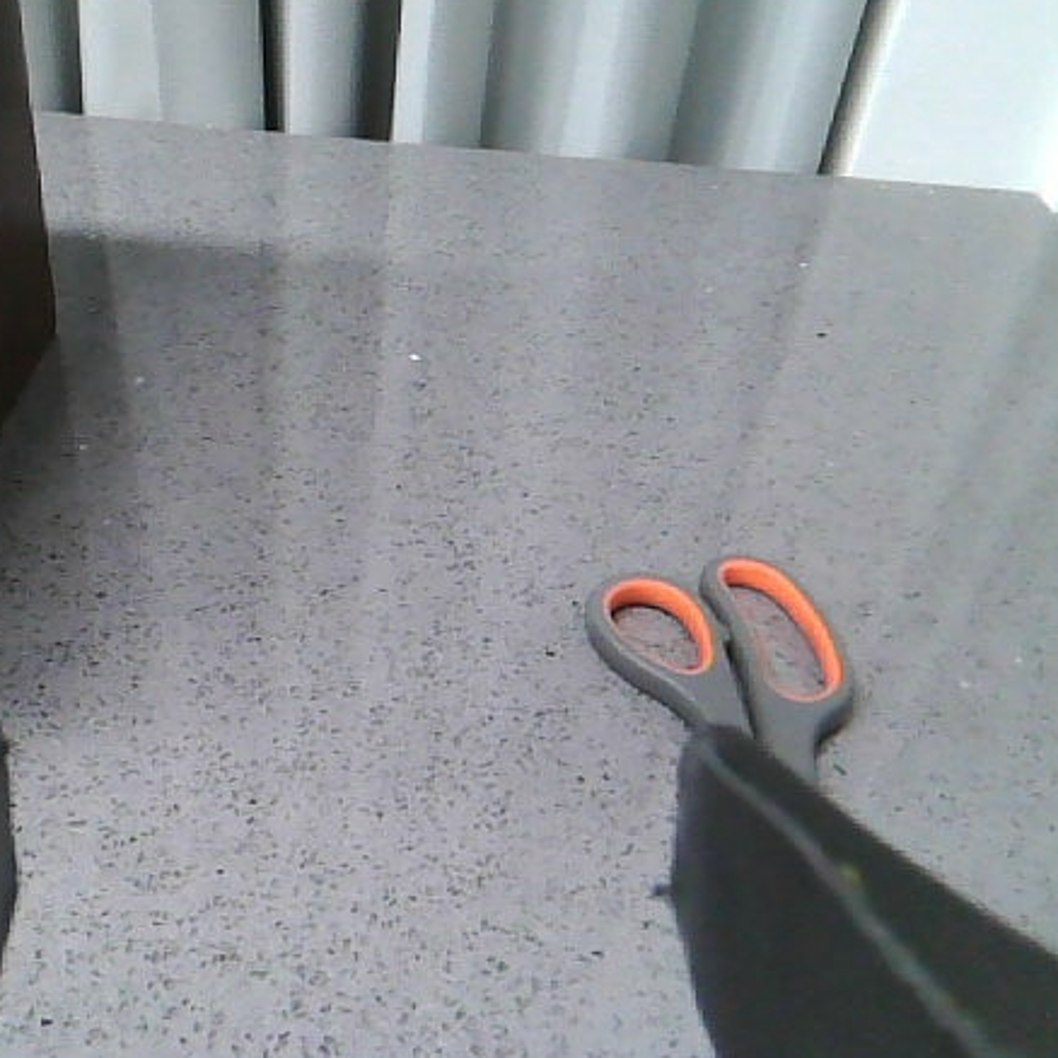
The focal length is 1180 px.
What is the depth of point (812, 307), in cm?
56.9
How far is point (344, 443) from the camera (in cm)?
46.6
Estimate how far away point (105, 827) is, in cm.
31.9
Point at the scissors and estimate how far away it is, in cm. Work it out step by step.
Position in the image: (728, 687)
Edge pixels: (609, 580), (851, 706)
Size in the image = sqrt((851 - 609)**2 + (706 - 580)**2) = 273 px
Actual size ~ 8.1 cm
Depth = focal length * actual size / size in the image = 1180 * 8.1 / 273 = 35.0 cm
